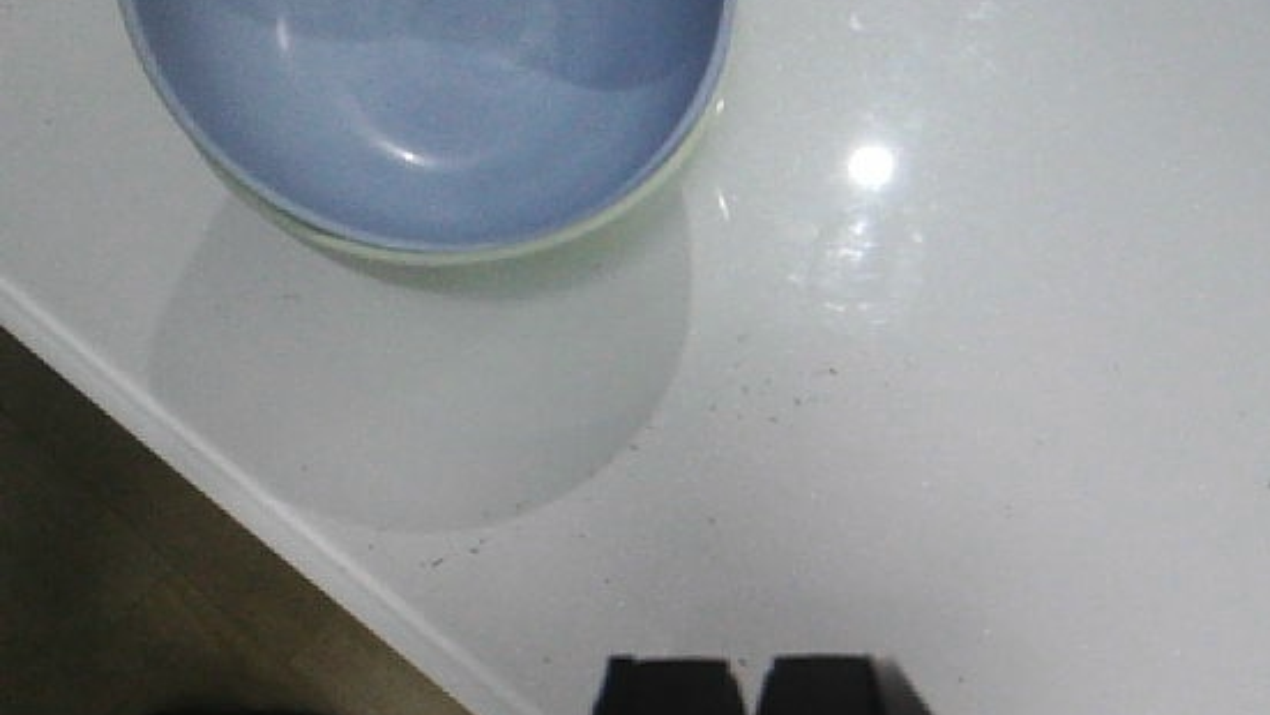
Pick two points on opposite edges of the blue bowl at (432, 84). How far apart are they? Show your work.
Physical size ≈ 12.4 cm
Edge pixels: (155, 85), (715, 85)
Size in the image = 715 - 155 = 560 px
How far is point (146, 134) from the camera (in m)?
0.33
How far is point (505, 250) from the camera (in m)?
0.26
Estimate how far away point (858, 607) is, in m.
0.29
